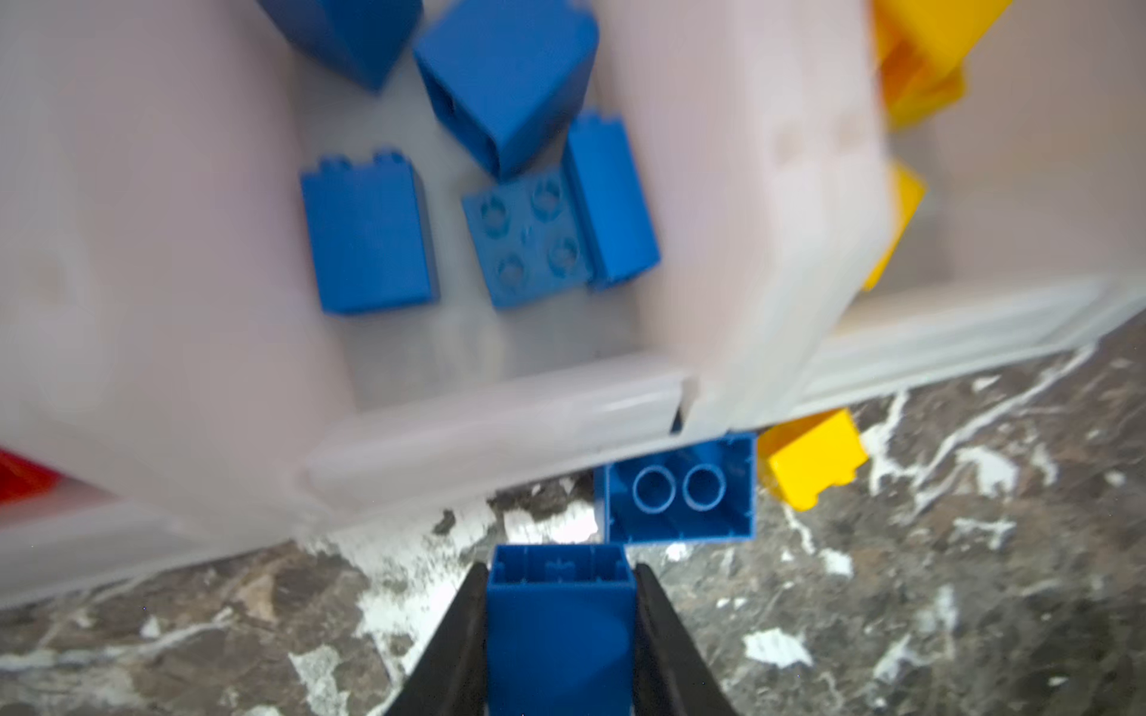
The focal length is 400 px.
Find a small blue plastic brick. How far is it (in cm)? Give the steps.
Location: (372, 247)
Edge pixels: (310, 240), (428, 222)
Span in the image = √((428 - 310)² + (240 - 222)²) = 119 px
Physical span ≈ 3.3 cm
Distance from the camera = focal length × physical span / span in the image = 400 × 3.3 / 119 = 11.1 cm
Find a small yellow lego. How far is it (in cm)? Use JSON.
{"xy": [809, 453], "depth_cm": 13.4}
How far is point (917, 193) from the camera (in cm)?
11.4
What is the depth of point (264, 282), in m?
0.097
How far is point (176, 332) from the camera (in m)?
0.069
